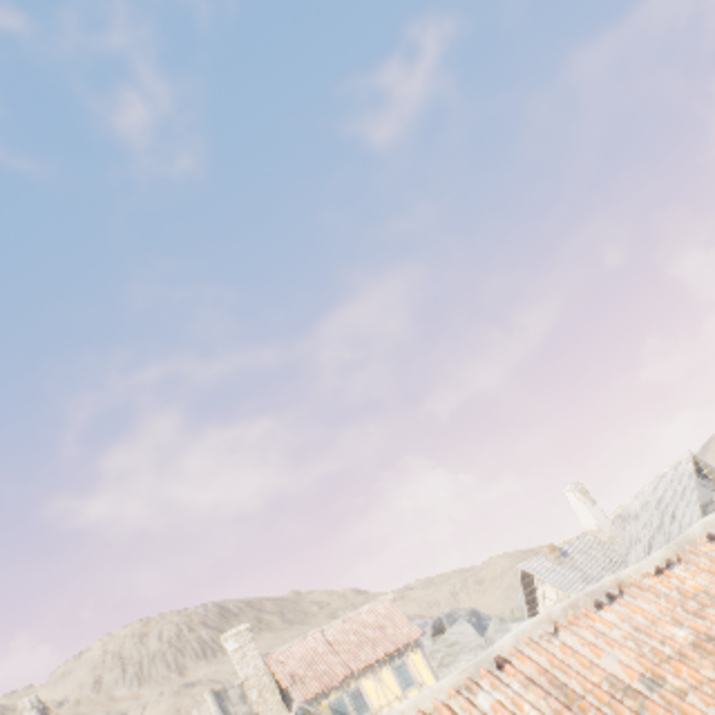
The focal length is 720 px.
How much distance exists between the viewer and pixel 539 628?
6786 mm

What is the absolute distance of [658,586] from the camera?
7.11 meters

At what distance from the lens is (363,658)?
112ft

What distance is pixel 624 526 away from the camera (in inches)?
1306

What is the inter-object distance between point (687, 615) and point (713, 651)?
63 cm

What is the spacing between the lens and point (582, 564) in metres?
32.1

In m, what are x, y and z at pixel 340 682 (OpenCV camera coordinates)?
(-0.57, 15.49, 33.05)

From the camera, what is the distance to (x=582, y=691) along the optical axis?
5.92 meters

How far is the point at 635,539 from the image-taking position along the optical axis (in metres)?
31.7

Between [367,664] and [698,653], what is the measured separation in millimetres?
30105

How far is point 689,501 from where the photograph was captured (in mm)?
28886

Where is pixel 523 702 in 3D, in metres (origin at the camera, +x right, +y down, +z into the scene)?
(1.48, 3.06, 5.89)

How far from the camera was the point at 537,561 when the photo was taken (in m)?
32.6

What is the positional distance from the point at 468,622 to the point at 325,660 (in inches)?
1797

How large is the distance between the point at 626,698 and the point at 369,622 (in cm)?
3270

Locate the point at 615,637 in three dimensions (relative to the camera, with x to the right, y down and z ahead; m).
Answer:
(2.55, 2.78, 6.49)
